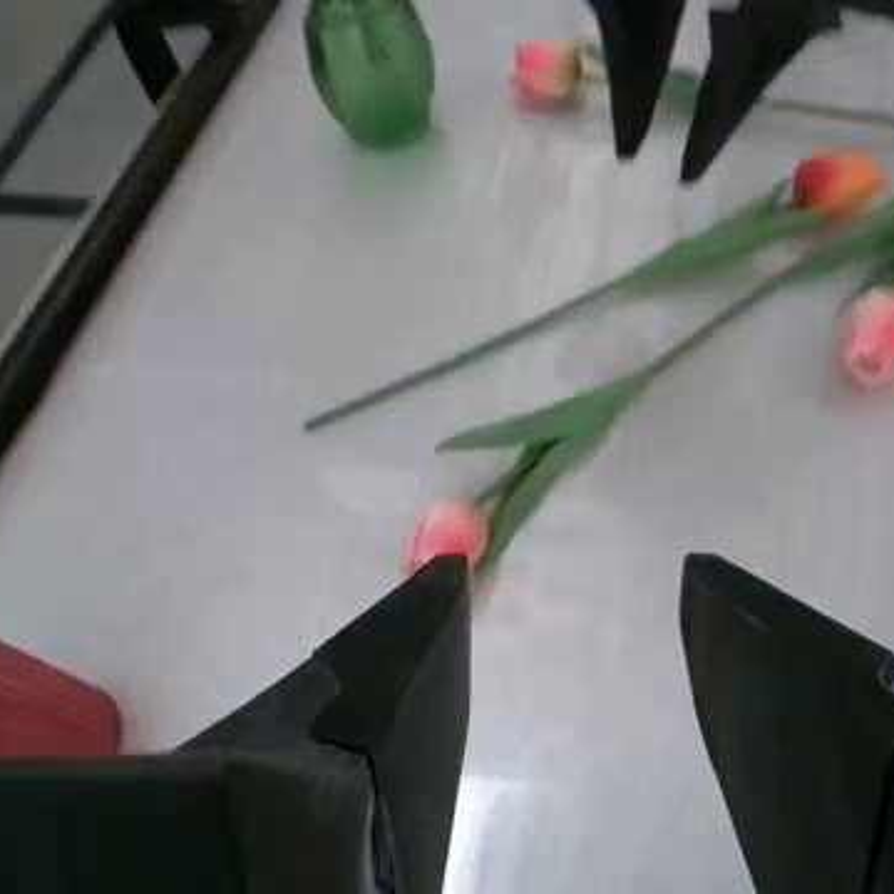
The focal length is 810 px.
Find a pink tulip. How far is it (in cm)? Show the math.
Position in the image: (877, 321)
Edges: (877, 289), (877, 386)
Size in pixels = 386 - 289 = 97 px
Actual size ≈ 4.5 cm
Distance = focal length · actual size / size in pixels = 810 · 4.5 / 97 = 37.6 cm
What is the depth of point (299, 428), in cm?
40.9
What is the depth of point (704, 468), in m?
0.37
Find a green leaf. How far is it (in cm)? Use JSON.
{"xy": [589, 408], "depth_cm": 37.5}
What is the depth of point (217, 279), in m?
0.47
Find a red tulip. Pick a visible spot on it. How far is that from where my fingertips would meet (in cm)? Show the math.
Where the fingertips would meet: pixel (576, 596), depth ≈ 11.0 cm
Red tulip: pixel (838, 177), depth ≈ 41.3 cm
Ahead = object depth - fingertip depth = 41.3 - 11.0 = 30.3 cm
Right of the fingertips ≈ 16.3 cm
Down from the fingertips ≈ -16.2 cm
Straight-line distance = √(ahead² + right² + down²) = √(30.3² + 16.3² + (-16.2)²) = 38.0 cm
